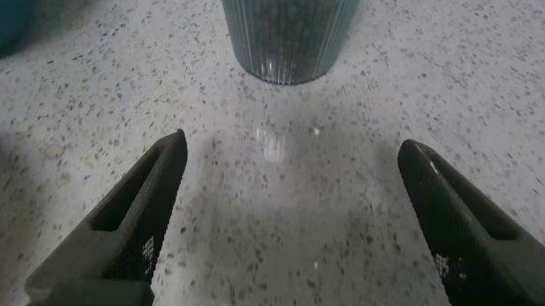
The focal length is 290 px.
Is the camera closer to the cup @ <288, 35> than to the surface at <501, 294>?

no

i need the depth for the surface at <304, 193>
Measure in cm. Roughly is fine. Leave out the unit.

15

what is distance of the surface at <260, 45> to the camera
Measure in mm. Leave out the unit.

156

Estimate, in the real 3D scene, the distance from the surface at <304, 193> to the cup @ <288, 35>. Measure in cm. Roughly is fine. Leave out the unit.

8

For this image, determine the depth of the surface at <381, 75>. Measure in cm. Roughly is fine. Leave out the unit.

19

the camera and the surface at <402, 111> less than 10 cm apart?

no

